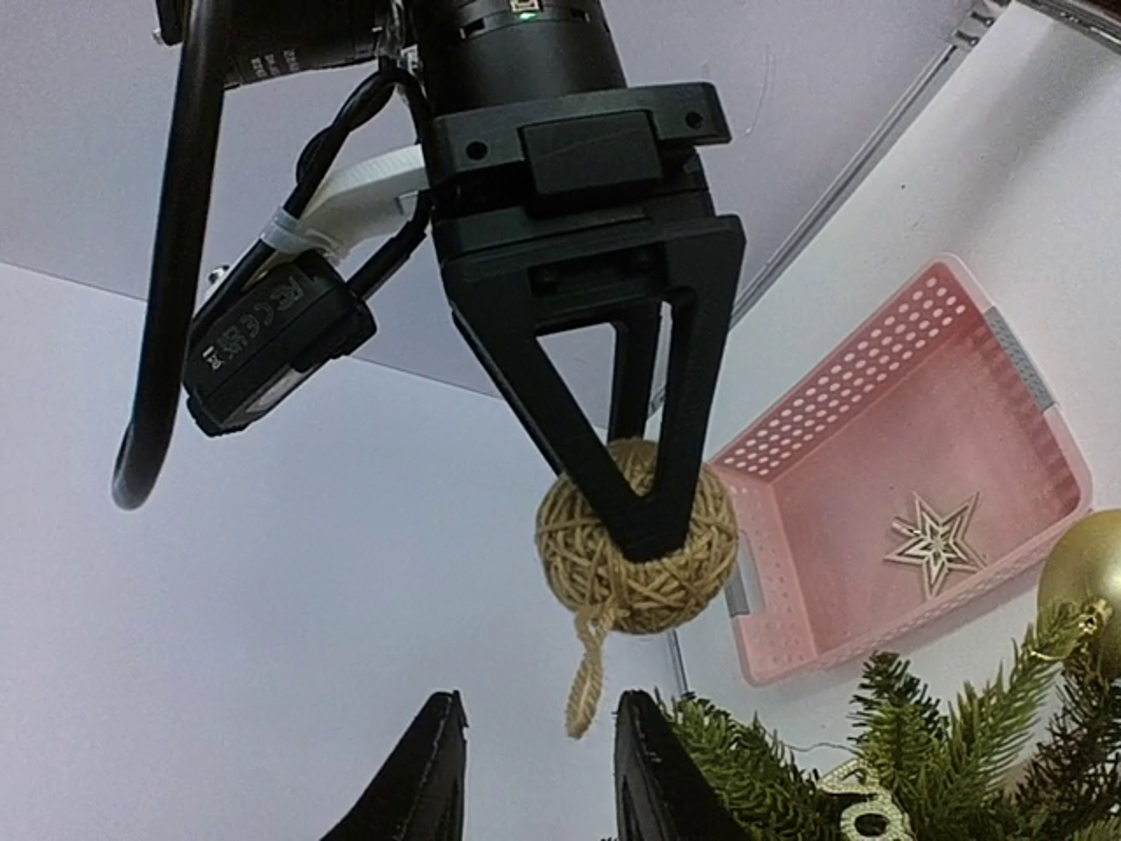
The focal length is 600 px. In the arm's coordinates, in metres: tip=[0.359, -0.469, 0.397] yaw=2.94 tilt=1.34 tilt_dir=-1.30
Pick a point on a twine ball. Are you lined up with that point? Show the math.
Twine ball: at (613, 594)
Going straight down, the gripper lands at: (1095, 656)
Gap right in the image ≈ -0.025 m
Gap up in the image ≈ 0.035 m
Image right, in the arm's axes = (cos(yaw), sin(yaw)) = (cos(2.94), sin(2.94)) = (-0.980, 0.200)
Image up, in the arm's axes = (-sin(yaw), cos(yaw)) = (-0.200, -0.980)
Move = gap right × image right + gap up × image up = -0.025 × (-0.980, 0.200) + 0.035 × (-0.200, -0.980) = (0.018, -0.039) m
Goal = tip + move = (0.359, -0.469) + (0.018, -0.039) = (0.377, -0.508) m
Distance to move = √(0.018² + (-0.039)²) = 0.043 m
Lined up (within 0.02 m)? 0.043 ≥ 0.02, so no
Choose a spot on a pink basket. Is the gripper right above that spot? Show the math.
Pink basket: at (932, 407)
Going straight down, the gripper lands at: (1095, 656)
Gap right in the image ≈ -0.060 m
Gap up in the image ≈ 0.224 m
Image right, in the arm's axes = (cos(yaw), sin(yaw)) = (cos(2.94), sin(2.94)) = (-0.980, 0.200)
Image up, in the arm's axes = (-sin(yaw), cos(yaw)) = (-0.200, -0.980)
Move = gap right × image right + gap up × image up = -0.060 × (-0.980, 0.200) + 0.224 × (-0.200, -0.980) = (0.014, -0.232) m
Goal = tip + move = (0.359, -0.469) + (0.014, -0.232) = (0.373, -0.701) m
Distance to move = √(0.014² + (-0.232)²) = 0.232 m
Lined up (within 0.02 m)? 0.232 ≥ 0.02, so no
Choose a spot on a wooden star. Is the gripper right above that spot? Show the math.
Wooden star: at (936, 547)
Going straight down, the gripper lands at: (1095, 656)
Gap right in the image ≈ -0.097 m
Gap up in the image ≈ 0.119 m
Image right, in the arm's axes = (cos(yaw), sin(yaw)) = (cos(2.94), sin(2.94)) = (-0.980, 0.200)
Image up, in the arm's axes = (-sin(yaw), cos(yaw)) = (-0.200, -0.980)
Move = gap right × image right + gap up × image up = -0.097 × (-0.980, 0.200) + 0.119 × (-0.200, -0.980) = (0.071, -0.136) m
Goal = tip + move = (0.359, -0.469) + (0.071, -0.136) = (0.430, -0.605) m
Distance to move = √(0.071² + (-0.136)²) = 0.153 m
Lined up (within 0.02 m)? 0.153 ≥ 0.02, so no
